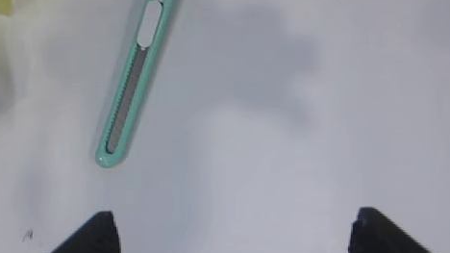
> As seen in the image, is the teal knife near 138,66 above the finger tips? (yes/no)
yes
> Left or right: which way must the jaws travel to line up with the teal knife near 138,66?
left
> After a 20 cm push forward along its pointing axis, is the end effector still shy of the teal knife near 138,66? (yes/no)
no
